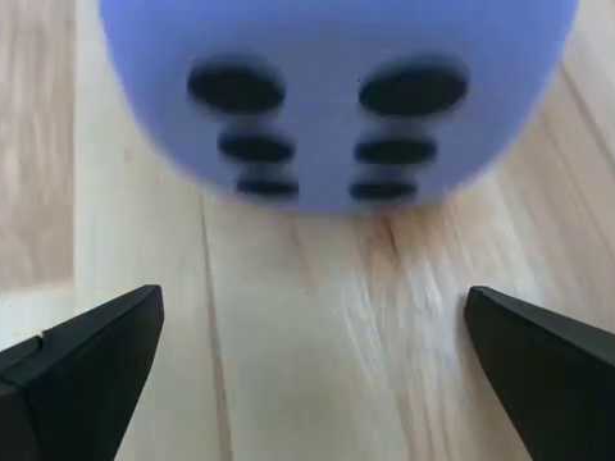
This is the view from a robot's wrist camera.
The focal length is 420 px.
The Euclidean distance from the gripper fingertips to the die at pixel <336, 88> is 60 millimeters.
